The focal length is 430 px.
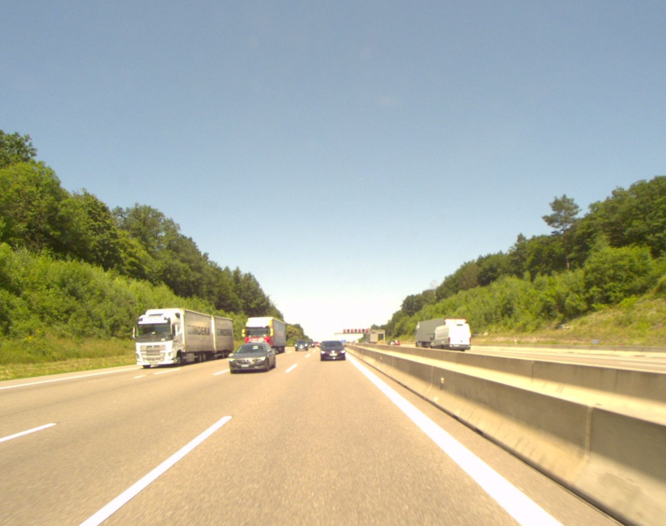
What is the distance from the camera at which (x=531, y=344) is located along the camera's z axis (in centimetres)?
5339

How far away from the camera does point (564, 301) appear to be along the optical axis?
214 feet

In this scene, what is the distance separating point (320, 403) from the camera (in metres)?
10.4

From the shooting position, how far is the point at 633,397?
21.5 ft

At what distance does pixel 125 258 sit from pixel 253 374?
200 ft

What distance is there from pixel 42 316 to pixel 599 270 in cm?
6849

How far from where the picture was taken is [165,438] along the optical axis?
6.95 m

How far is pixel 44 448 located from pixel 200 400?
5.23m

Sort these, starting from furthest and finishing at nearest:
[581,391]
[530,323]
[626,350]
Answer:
[530,323] → [626,350] → [581,391]

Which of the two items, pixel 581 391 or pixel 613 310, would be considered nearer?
pixel 581 391

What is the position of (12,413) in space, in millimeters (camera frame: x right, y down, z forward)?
(-8397, 3939, 10539)

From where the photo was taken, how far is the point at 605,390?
23.8 feet

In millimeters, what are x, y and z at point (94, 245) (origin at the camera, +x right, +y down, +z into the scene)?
(-36763, -2218, 67096)

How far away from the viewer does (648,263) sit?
53230 mm

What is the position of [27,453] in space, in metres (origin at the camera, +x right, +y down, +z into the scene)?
(-4.85, 3.02, 6.28)

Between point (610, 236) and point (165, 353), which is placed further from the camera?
point (610, 236)

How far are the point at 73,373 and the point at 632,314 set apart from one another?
5350cm

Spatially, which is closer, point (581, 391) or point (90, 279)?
point (581, 391)

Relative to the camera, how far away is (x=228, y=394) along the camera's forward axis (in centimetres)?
1270

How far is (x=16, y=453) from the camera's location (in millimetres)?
6304

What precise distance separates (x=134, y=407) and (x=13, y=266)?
110 feet

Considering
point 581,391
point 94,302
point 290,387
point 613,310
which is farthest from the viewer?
point 613,310

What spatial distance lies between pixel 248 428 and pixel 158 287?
73.9m
